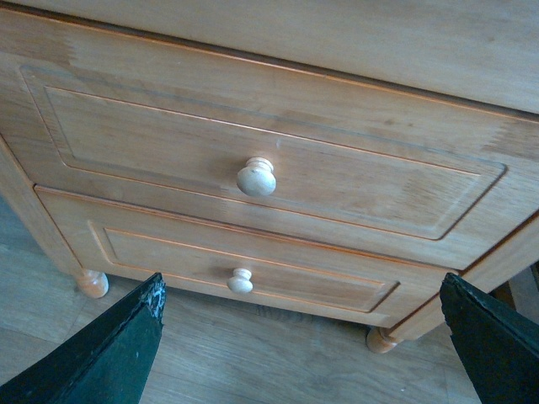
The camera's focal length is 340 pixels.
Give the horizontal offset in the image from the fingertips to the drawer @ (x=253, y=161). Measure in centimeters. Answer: 1.9 left
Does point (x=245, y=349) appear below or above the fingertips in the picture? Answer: below
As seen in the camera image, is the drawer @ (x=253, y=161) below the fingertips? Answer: no
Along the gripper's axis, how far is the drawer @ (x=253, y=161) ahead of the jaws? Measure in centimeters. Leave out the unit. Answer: 12.3
